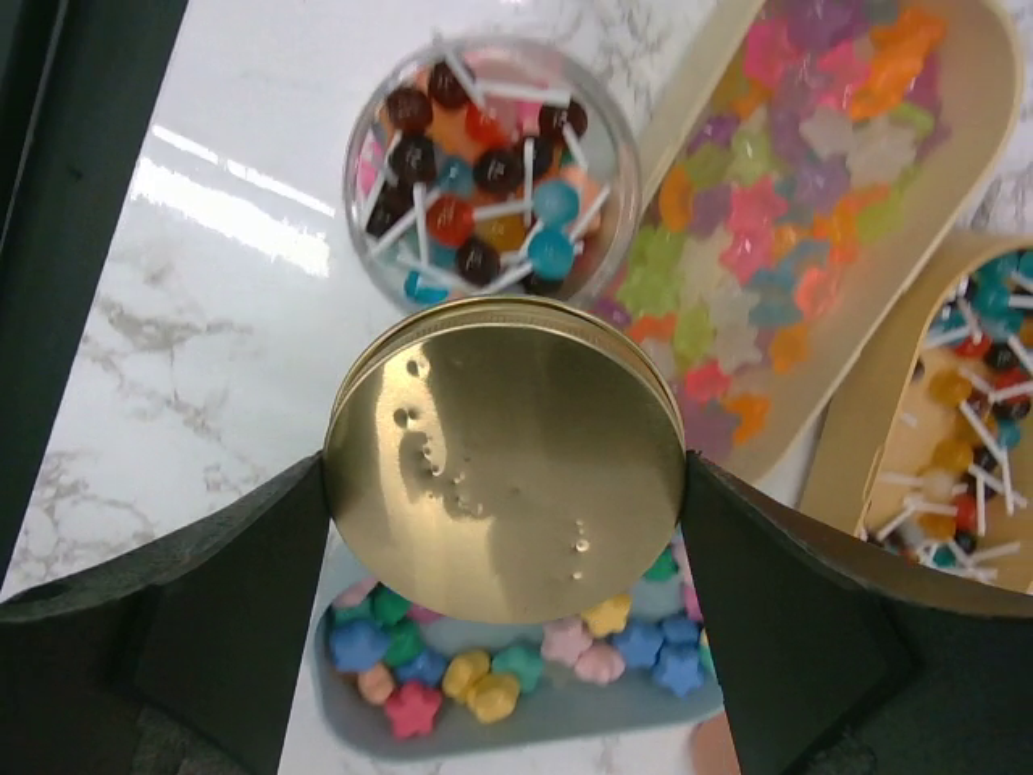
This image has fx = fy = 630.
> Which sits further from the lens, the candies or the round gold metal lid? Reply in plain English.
Given the round gold metal lid and the candies, the farther one from the lens is the candies.
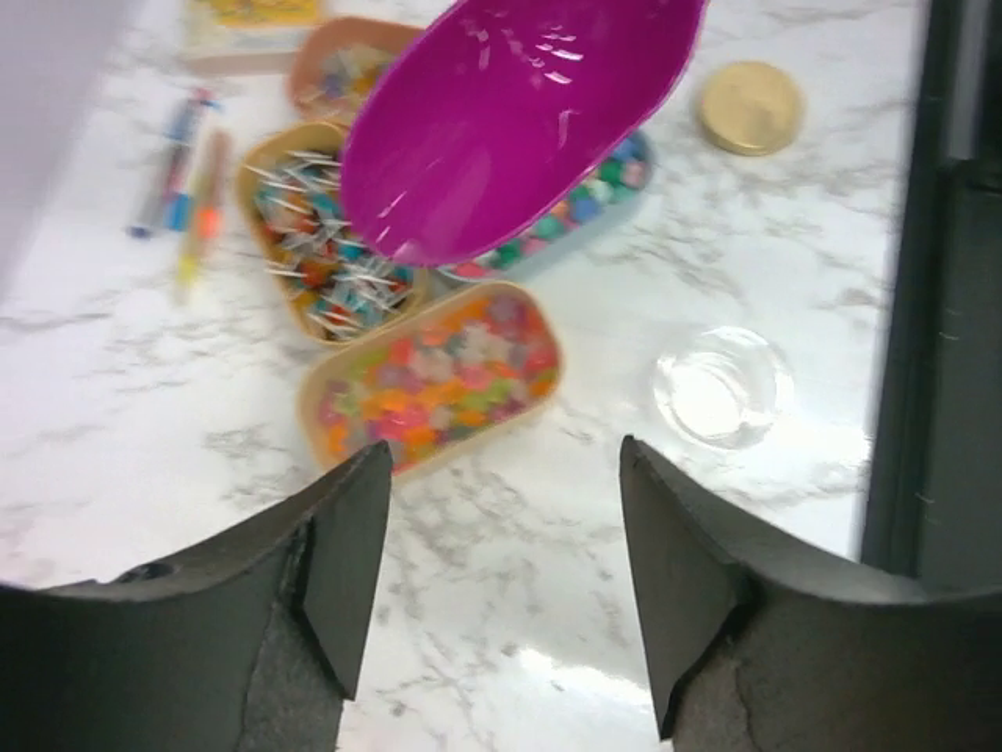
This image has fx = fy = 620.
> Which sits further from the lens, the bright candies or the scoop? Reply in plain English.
Given the scoop and the bright candies, the farther one from the lens is the bright candies.
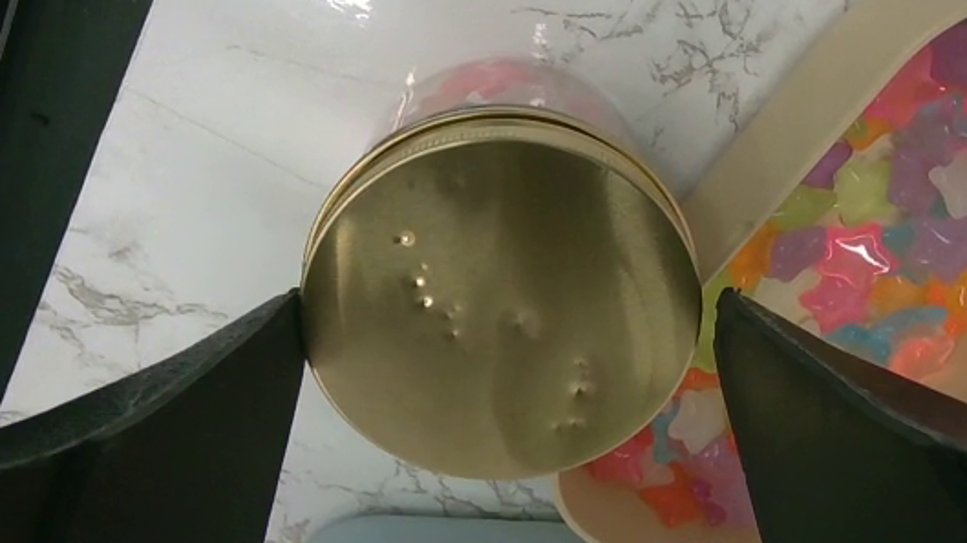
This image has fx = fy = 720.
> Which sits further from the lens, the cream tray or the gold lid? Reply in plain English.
Given the gold lid and the cream tray, the farther one from the lens is the cream tray.
